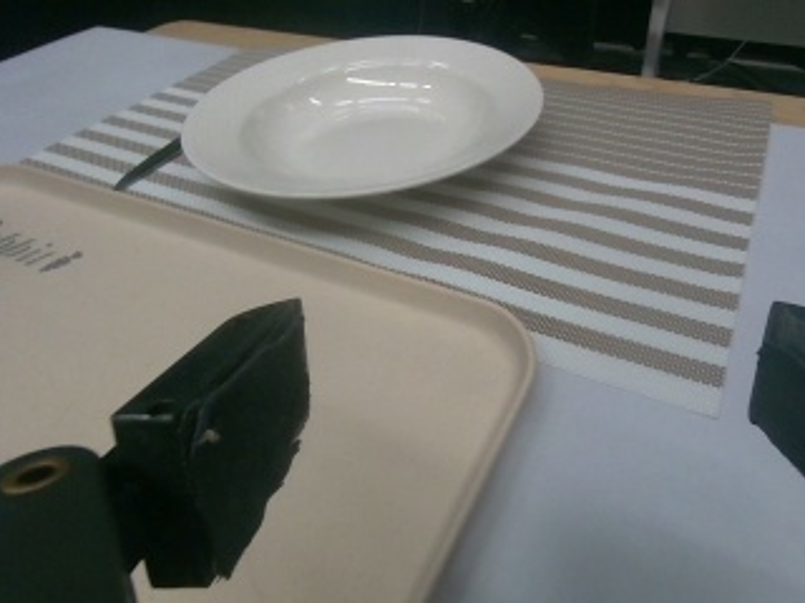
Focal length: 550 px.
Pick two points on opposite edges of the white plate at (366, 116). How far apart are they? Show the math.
Actual span: about 20.4 cm
Edges: (185, 144), (538, 90)
Span in pixels = sqrt((538 - 185)^2 + (144 - 90)^2) = 357 px
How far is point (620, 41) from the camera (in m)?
2.00
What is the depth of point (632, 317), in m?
0.24
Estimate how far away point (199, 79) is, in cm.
45.5
